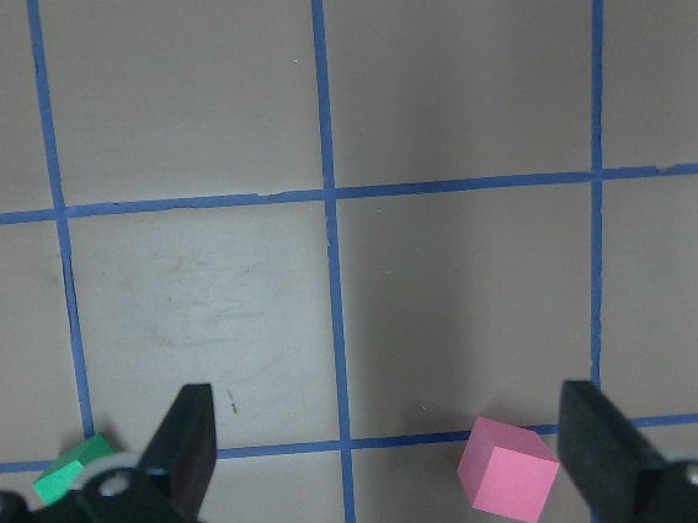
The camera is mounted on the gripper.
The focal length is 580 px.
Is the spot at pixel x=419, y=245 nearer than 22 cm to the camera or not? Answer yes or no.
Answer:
no
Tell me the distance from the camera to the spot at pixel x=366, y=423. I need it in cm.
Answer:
54.3 cm
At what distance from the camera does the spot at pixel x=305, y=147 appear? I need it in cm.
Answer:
49.9 cm
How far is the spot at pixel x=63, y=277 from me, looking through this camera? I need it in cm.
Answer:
51.1 cm
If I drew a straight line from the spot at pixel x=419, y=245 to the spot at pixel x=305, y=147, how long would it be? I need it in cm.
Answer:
13.3 cm
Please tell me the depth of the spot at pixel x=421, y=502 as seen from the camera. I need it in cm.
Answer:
55.8 cm
